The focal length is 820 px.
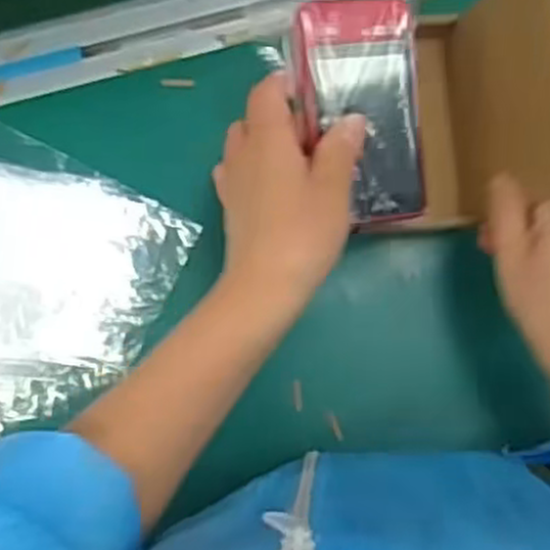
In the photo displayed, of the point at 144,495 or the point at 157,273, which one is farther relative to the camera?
the point at 157,273

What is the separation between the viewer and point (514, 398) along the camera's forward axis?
563mm

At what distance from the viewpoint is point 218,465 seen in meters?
0.501

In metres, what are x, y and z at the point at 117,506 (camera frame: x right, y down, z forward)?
(-0.063, 0.092, 0.333)

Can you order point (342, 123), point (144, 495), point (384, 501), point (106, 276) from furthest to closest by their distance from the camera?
1. point (106, 276)
2. point (342, 123)
3. point (144, 495)
4. point (384, 501)

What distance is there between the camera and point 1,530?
307mm

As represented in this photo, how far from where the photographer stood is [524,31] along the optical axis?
435mm

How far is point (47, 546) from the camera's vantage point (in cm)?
30.9

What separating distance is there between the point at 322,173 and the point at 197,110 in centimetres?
15.5

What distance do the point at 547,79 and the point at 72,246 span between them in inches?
11.78

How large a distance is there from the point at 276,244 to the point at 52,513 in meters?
0.150

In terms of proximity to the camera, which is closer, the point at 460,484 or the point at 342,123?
the point at 460,484

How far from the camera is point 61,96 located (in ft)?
1.707

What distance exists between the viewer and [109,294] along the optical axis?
51.9 centimetres

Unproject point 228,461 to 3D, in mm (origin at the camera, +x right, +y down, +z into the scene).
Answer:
(-28, 112, 502)

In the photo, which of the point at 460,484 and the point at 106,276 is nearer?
the point at 460,484

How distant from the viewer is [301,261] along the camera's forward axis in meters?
0.386

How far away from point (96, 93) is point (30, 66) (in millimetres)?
46

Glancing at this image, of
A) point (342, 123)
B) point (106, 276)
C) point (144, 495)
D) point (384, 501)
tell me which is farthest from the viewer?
point (106, 276)

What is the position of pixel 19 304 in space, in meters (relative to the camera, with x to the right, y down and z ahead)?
(-0.158, 0.018, 0.513)

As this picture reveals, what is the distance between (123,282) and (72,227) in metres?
0.047

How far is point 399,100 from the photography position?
1.389 ft

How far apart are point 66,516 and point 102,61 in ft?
1.022
